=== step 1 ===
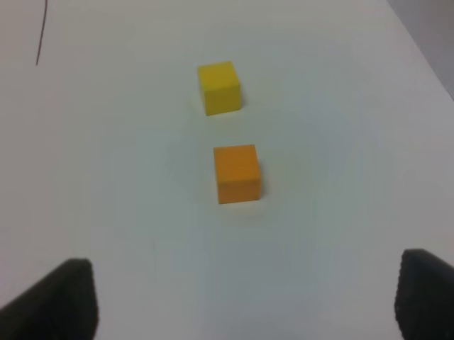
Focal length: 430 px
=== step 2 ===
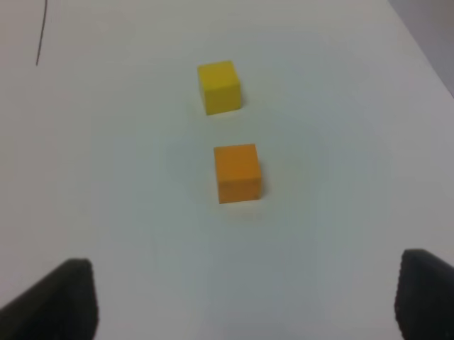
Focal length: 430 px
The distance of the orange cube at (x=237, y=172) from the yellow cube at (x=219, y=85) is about 4.6 inches.
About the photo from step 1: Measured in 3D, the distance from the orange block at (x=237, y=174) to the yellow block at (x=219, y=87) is 4.6 inches.
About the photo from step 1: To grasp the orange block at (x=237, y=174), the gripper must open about 1.6 inches.
